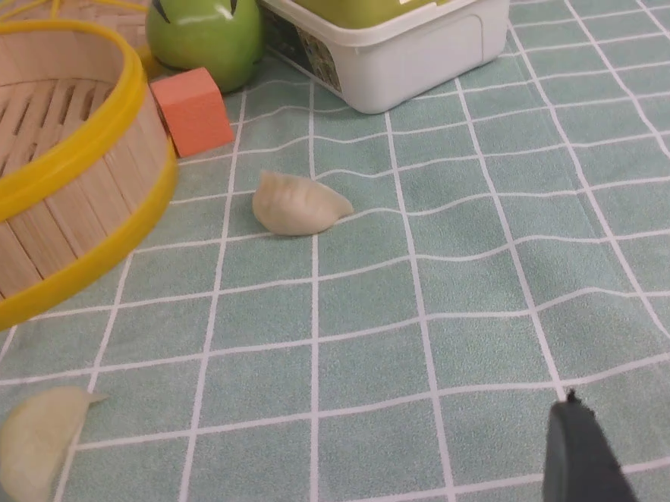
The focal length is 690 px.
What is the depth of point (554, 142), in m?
0.39
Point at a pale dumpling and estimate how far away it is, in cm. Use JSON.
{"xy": [297, 207], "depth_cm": 34.5}
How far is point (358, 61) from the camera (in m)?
0.41
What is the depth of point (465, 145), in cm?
39.7
